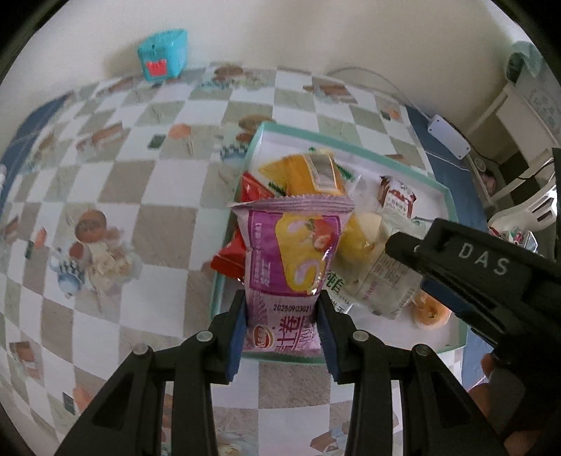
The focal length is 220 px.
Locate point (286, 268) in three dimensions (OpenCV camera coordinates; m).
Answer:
(0.003, 0.013, 0.097)

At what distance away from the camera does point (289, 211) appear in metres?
0.107

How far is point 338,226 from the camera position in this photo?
0.106 m

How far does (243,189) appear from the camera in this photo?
17.3cm

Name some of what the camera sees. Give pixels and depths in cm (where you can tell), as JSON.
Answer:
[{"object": "green-rimmed white tray", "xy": [445, 196], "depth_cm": 25.6}, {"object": "checkered tablecloth", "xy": [140, 182], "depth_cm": 19.8}, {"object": "blue toy box", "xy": [163, 56]}, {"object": "purple cake-roll packet", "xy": [291, 260], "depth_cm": 9.7}]

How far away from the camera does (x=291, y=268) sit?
9.7 cm

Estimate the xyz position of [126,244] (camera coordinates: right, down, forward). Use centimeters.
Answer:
(-15.2, 0.3, 17.4)

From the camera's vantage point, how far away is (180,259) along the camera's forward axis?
181 millimetres

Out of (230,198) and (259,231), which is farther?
(230,198)

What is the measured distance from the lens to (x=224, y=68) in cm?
29.8

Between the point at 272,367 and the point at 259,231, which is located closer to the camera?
the point at 259,231

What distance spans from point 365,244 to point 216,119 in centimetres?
24.1

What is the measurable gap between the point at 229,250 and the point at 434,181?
0.299 meters

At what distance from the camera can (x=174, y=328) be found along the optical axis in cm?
15.9

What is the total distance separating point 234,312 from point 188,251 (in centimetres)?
11.6

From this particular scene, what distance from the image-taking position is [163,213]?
0.630 feet

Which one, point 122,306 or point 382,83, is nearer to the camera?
point 122,306

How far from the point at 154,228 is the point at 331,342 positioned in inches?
7.37
